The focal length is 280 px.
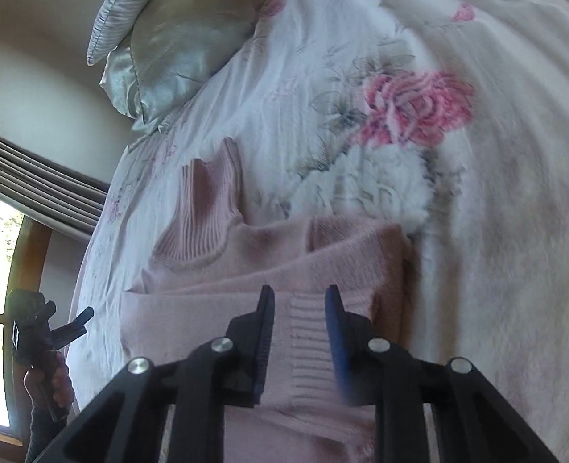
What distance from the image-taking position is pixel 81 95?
133.4 cm

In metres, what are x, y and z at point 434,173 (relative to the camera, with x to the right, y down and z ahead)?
(0.110, -0.043, 0.177)

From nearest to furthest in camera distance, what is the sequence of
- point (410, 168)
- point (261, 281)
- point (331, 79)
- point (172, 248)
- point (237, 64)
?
point (410, 168) < point (261, 281) < point (331, 79) < point (172, 248) < point (237, 64)

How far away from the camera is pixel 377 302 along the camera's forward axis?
0.541 feet

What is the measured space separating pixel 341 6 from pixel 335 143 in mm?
354

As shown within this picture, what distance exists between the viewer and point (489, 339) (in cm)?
12.4

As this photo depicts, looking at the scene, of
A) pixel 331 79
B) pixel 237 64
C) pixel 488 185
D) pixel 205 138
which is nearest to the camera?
pixel 488 185

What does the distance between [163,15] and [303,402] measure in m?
0.877

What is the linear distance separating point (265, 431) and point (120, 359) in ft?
1.366

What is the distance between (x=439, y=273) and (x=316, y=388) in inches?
4.76

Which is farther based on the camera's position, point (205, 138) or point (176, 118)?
point (176, 118)

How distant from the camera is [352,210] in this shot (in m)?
0.218

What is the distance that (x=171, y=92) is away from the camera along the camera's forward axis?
64.2 cm

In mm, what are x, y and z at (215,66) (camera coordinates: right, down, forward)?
(-181, -415, 584)

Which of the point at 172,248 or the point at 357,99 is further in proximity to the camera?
the point at 172,248

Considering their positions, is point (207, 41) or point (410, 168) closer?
point (410, 168)

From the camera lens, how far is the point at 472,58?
17.7 centimetres

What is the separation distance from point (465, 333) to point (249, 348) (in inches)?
5.38

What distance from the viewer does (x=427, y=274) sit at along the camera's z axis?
16.4 cm

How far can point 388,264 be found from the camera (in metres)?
0.172

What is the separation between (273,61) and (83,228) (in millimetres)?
1329

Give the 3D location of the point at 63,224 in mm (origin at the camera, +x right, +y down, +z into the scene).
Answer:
(-1169, -29, 1085)

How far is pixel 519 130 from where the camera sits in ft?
0.457
